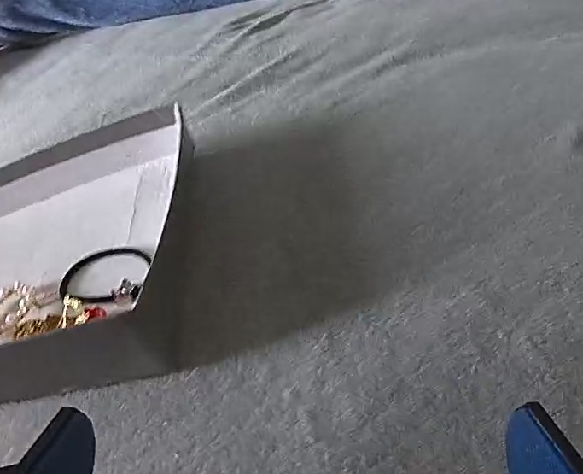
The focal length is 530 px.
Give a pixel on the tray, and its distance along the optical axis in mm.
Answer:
(3, 368), 192 mm

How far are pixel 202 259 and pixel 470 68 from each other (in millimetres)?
248

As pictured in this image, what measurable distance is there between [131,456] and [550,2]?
1.792 ft

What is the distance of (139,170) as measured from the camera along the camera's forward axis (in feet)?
1.128

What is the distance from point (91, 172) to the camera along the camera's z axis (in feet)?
1.144

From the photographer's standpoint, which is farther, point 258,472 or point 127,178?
point 127,178

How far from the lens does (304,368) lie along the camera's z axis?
190 mm

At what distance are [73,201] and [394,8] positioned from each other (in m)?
0.391

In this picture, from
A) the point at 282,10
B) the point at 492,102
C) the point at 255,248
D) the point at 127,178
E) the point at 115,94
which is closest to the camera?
the point at 255,248

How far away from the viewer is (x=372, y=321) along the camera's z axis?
19.9cm

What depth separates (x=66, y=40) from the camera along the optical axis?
2.886 ft

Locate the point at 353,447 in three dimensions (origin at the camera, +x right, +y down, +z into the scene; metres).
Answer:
(0.020, 0.067, 0.159)

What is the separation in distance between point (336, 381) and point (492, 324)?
0.201 feet

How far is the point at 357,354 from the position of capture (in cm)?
18.8

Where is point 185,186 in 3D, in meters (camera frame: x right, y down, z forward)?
(-0.058, -0.028, 0.286)

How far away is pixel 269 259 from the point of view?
247mm

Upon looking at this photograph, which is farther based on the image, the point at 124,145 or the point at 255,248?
the point at 124,145

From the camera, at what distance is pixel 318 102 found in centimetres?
37.4
